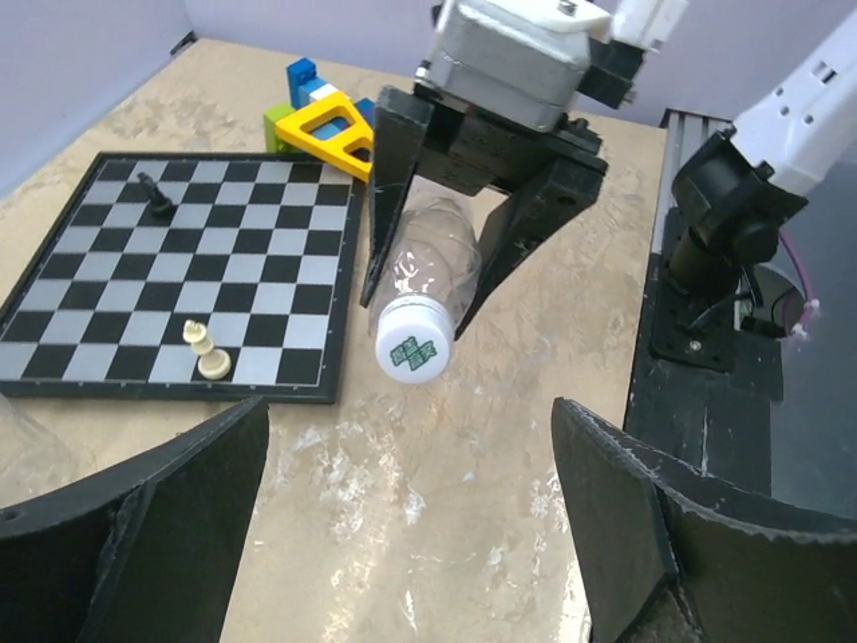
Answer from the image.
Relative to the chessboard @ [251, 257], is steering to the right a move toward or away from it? away from
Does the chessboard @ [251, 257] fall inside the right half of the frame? no
